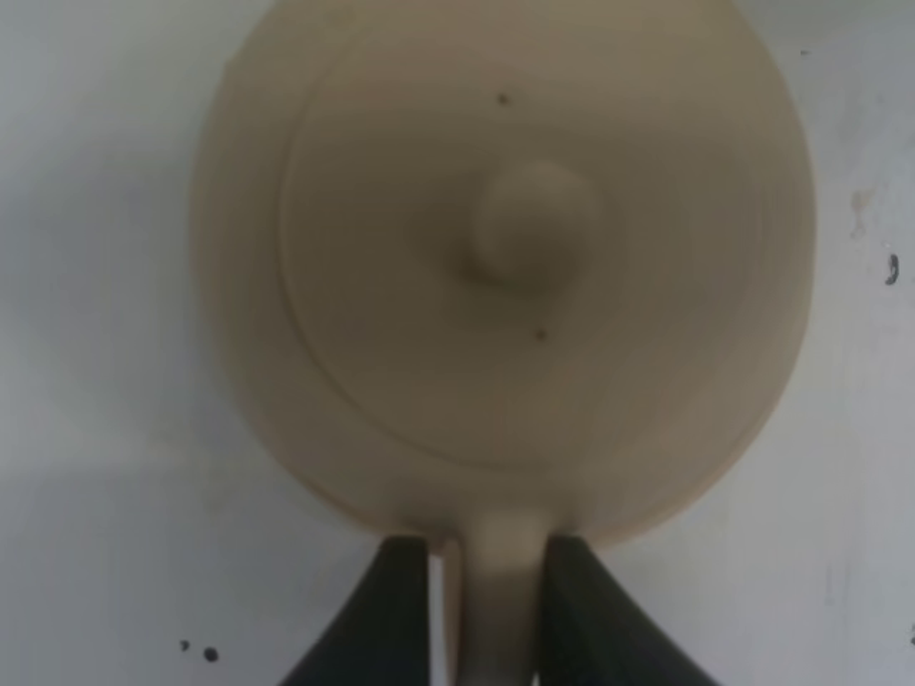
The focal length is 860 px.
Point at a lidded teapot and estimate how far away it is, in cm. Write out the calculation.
Location: (499, 270)
Edge pixels: (216, 342), (799, 342)
Size in pixels = 799 - 216 = 583 px
True size: about 10.7 cm
Distance from the camera = focal length * true size / size in pixels = 860 * 10.7 / 583 = 15.8 cm
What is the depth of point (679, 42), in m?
0.15
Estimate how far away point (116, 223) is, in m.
0.16
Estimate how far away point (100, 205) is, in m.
0.16
